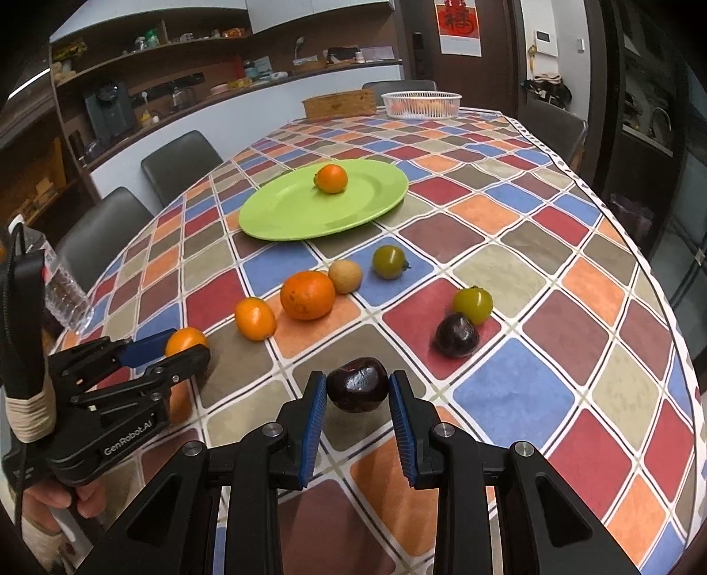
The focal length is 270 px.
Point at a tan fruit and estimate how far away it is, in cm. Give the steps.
Position in the image: (344, 272)
Endpoints: (339, 260), (354, 290)
Size in pixels = sqrt((354 - 339)**2 + (290 - 260)**2) = 34 px
Actual size ~ 2.6 cm
Distance from the camera = focal length * actual size / size in pixels = 270 * 2.6 / 34 = 20.6 cm
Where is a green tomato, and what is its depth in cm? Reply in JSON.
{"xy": [475, 302], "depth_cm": 16.9}
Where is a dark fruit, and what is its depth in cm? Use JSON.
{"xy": [357, 388], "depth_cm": 11.0}
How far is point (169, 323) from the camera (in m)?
0.23
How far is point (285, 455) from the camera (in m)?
0.07
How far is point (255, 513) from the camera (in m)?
0.04
